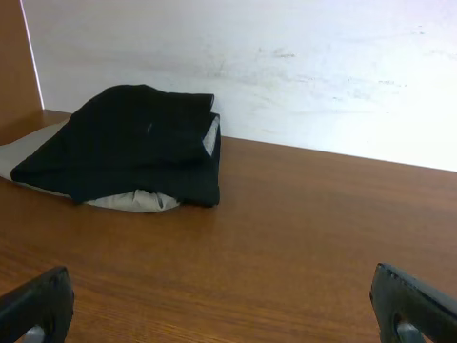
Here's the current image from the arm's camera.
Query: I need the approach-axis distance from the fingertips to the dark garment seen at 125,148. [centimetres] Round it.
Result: 35
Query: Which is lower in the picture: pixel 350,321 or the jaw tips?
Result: pixel 350,321
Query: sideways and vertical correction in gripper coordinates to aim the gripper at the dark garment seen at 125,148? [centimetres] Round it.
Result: left: 15 / down: 10
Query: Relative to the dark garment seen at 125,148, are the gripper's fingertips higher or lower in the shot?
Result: lower
